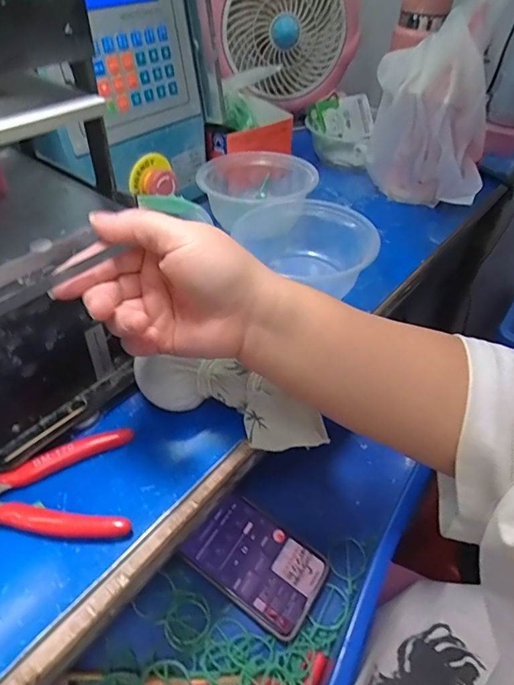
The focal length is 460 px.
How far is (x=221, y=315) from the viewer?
252 mm

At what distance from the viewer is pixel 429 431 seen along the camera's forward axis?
0.948ft

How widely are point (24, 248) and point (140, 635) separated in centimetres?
31.3

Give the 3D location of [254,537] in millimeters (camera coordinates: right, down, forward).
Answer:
(-2, 179, 424)

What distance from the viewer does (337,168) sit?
66.0 cm

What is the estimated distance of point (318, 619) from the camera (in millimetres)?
395

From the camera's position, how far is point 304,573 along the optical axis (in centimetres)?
41.1

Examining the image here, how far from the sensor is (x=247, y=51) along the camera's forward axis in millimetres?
691

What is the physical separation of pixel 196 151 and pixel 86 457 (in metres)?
0.372

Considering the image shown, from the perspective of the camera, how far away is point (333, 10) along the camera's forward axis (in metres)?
0.669

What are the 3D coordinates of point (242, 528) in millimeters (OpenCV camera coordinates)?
(-13, 172, 427)

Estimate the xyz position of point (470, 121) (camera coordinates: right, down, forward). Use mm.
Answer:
(224, -232, 482)

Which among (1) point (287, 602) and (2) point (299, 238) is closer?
(1) point (287, 602)

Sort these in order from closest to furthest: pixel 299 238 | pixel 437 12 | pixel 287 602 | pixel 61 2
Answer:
pixel 61 2
pixel 287 602
pixel 299 238
pixel 437 12

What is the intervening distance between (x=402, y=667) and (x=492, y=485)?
166 mm

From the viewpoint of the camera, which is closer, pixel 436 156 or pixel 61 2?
pixel 61 2

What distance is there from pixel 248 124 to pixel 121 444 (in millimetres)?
495

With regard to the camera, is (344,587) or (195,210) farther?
(195,210)

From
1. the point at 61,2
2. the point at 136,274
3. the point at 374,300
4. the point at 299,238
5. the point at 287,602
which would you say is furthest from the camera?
the point at 299,238

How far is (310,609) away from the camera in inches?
15.73

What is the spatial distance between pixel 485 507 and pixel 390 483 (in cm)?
17.6

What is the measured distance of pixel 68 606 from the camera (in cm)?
25.9

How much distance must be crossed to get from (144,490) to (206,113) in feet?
1.423
